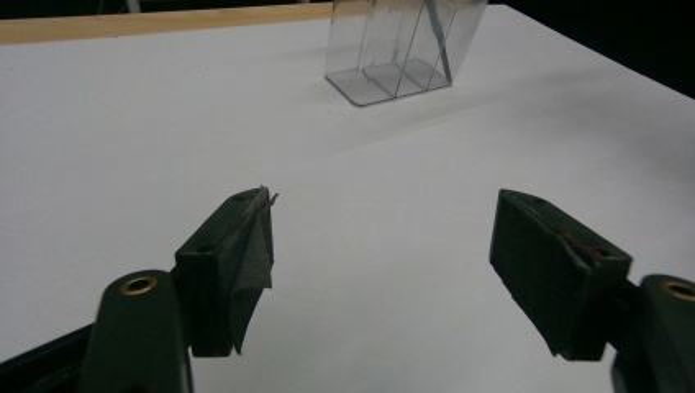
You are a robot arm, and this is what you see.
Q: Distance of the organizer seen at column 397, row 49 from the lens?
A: 28.7 centimetres
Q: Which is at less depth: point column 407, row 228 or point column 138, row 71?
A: Point column 407, row 228
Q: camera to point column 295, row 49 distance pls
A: 36.9 centimetres
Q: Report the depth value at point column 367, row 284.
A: 19.6 centimetres
